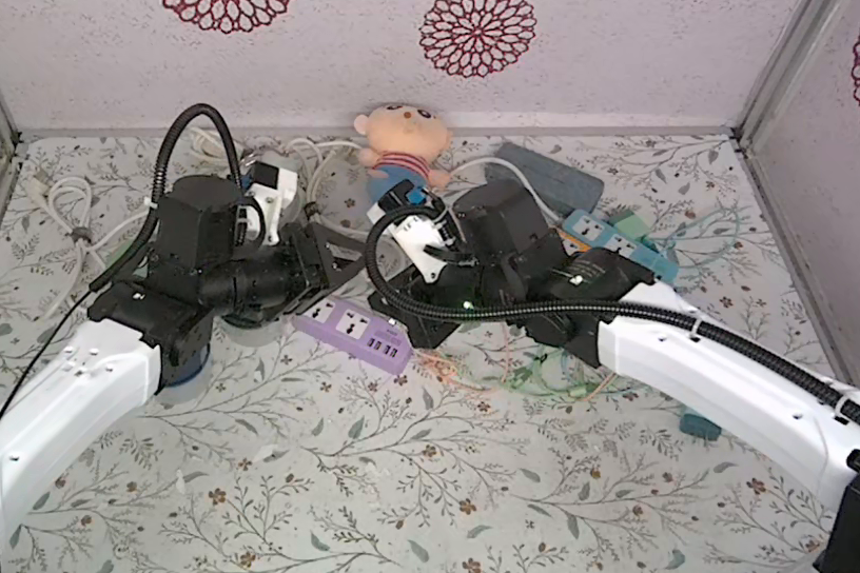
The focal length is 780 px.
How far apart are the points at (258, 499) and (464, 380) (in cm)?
28.5
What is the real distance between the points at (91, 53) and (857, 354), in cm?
114.3
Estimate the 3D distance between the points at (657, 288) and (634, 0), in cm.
66.1
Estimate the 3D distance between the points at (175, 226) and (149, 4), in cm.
57.6
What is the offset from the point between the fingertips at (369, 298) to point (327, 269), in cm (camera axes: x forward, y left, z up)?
-9.1, 4.1, 3.7
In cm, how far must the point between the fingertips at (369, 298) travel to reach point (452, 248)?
12.9
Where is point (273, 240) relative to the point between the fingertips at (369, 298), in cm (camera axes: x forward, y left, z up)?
-7.8, 9.1, 6.3
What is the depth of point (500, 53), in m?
1.18
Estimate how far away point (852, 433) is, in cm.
45.9
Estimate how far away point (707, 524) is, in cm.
86.4
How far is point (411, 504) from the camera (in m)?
0.88
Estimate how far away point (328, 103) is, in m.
1.25
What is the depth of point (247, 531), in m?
0.86
